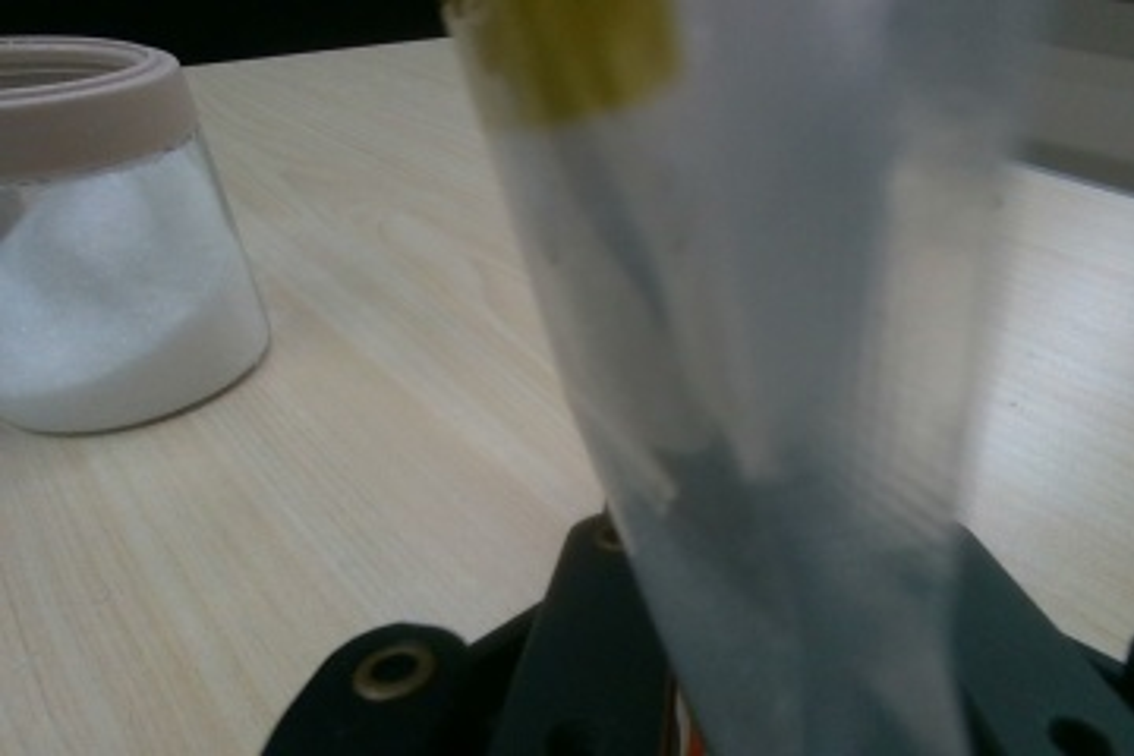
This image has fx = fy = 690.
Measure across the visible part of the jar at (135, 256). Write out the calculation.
Real span ≈ 11.0 cm
Opposite edges: (135, 45), (135, 423)
Span in pixels = 423 - 45 = 378 px
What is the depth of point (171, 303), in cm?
19.6
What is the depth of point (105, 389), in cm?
19.5
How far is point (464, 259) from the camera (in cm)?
30.3
